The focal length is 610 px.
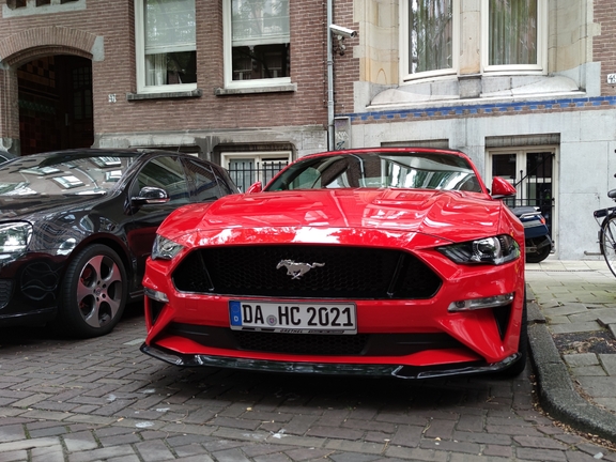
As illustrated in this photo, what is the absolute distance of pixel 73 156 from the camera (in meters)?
5.77

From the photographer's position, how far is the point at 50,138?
17631mm

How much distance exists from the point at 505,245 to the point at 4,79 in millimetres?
14036

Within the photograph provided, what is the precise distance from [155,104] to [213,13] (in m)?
2.25

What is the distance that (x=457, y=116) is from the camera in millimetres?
11111

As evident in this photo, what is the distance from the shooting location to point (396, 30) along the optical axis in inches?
485

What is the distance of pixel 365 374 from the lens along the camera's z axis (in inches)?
113

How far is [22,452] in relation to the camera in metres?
2.63

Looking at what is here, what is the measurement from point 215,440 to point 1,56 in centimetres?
1391

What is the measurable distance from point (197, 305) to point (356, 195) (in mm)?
1205

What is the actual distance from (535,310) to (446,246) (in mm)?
2743

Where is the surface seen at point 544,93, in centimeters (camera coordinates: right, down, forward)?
(418, -242, 1076)

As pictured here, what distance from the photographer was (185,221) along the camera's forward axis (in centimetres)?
350

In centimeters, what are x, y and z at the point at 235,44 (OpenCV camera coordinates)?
(-152, -394, 1299)

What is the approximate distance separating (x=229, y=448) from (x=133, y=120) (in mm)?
11604

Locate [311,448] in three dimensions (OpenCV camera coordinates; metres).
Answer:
(0.02, 0.94, 2.66)

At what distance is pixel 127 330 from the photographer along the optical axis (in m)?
5.14

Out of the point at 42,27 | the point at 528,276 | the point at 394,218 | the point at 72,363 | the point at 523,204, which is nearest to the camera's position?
the point at 394,218

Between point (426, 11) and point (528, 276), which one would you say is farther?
point (426, 11)

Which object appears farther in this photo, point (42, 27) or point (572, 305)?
point (42, 27)

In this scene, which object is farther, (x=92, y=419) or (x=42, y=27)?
(x=42, y=27)

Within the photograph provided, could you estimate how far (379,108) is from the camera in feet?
38.3

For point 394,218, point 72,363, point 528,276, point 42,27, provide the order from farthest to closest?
1. point 42,27
2. point 528,276
3. point 72,363
4. point 394,218
